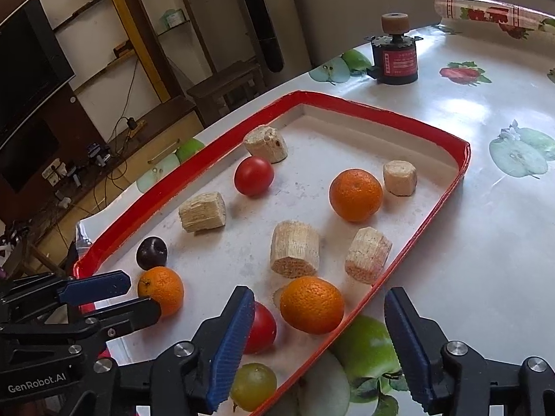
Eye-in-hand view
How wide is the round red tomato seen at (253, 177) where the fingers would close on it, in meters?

It's about 0.032 meters across.

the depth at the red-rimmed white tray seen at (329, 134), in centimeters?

Looks like 28.4 centimeters.

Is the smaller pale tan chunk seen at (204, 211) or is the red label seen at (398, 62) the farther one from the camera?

The red label, by depth.

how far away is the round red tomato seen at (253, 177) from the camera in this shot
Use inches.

About 9.0 inches from the camera.

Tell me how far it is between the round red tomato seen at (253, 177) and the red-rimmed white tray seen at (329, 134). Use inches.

Roughly 3.8 inches in a straight line.

